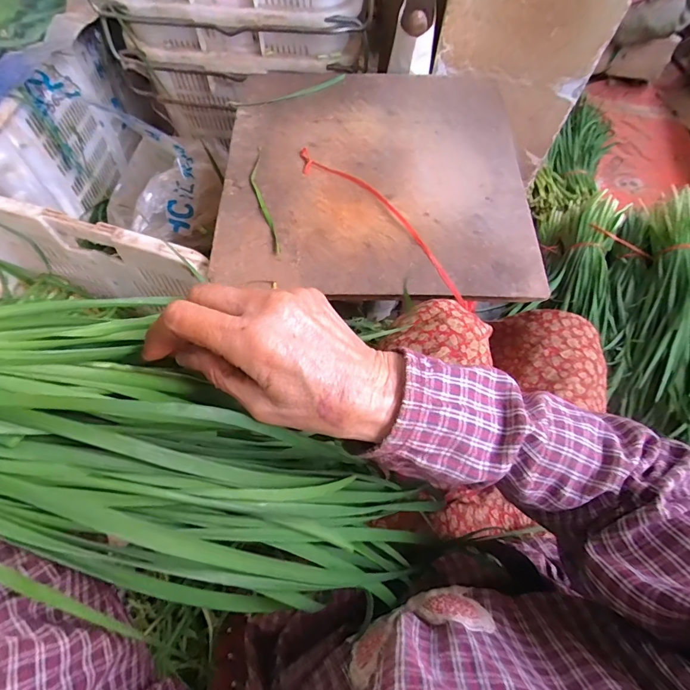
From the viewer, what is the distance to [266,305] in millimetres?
200

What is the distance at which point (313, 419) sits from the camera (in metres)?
0.208

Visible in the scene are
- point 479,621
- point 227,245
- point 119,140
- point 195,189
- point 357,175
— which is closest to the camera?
point 479,621

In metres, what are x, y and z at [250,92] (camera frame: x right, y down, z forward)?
(-0.149, -0.397, 0.623)

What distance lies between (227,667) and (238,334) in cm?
45.1

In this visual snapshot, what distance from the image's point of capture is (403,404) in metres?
0.211

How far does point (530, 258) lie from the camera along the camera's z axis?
1.687 feet

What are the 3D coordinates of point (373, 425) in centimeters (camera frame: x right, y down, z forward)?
(1.5, 4.3, 21.4)

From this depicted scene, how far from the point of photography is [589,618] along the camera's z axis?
0.264 m

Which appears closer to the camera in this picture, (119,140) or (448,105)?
(448,105)

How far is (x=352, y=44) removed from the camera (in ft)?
2.400

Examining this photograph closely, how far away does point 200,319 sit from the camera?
0.638 ft

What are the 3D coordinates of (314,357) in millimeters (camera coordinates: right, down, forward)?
(-16, 6, 202)

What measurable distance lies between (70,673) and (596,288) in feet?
3.012

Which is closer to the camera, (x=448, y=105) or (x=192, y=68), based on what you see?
(x=448, y=105)

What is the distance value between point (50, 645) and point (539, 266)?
57.2 centimetres

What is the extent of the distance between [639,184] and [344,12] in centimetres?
92.8

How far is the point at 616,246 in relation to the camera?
853mm

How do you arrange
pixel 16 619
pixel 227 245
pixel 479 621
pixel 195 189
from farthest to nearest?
pixel 195 189 > pixel 227 245 > pixel 479 621 > pixel 16 619

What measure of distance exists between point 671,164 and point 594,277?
0.678m

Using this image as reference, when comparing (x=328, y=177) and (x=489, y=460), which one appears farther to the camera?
(x=328, y=177)

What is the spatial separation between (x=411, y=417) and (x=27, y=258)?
743mm

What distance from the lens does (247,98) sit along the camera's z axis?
2.030ft
